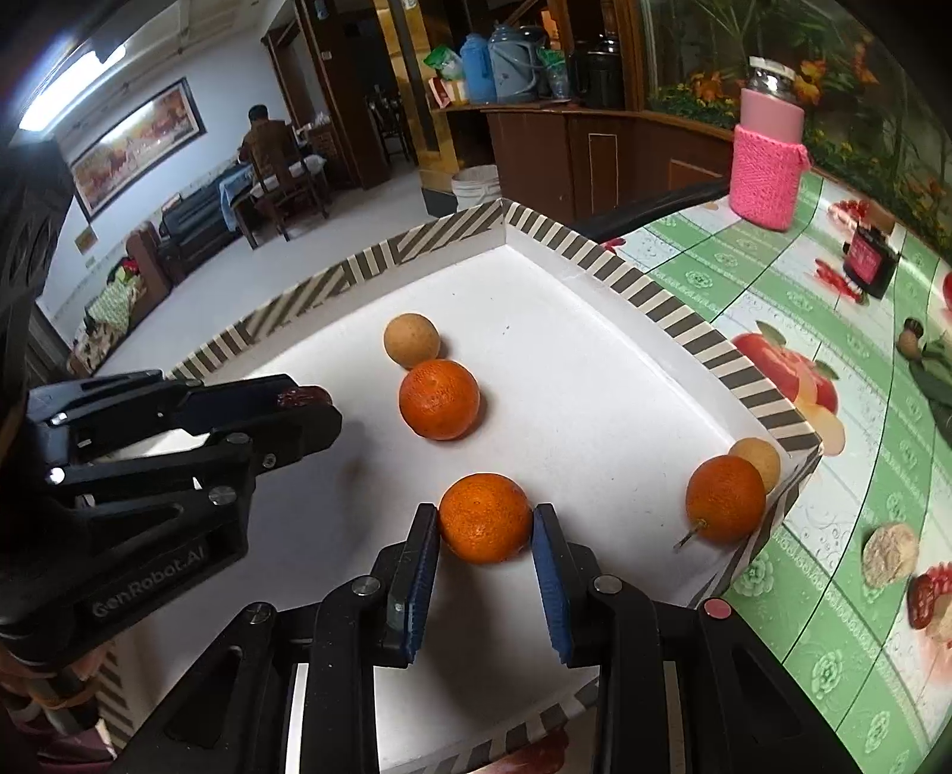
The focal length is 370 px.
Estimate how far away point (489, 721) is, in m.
0.09
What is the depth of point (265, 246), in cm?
256.7
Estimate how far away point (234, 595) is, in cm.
12.4
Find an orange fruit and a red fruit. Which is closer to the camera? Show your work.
Orange fruit: at (484, 511), depth ≈ 10.9 cm
Red fruit: at (778, 364), depth ≈ 15.8 cm
Comparison: 10.9 < 15.8
Closer: orange fruit
